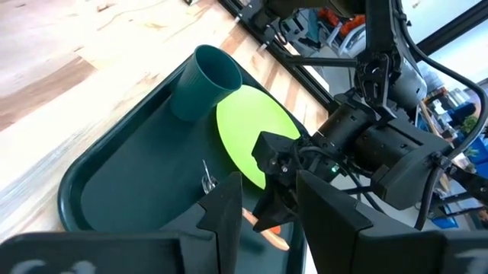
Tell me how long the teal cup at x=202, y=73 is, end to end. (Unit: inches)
around 4.8 inches
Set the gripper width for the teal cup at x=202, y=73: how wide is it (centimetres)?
around 6.8 centimetres
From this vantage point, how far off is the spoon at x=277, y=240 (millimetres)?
around 376 millimetres
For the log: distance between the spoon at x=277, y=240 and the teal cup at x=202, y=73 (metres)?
around 0.268 metres
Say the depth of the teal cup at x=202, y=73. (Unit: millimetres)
around 318 millimetres
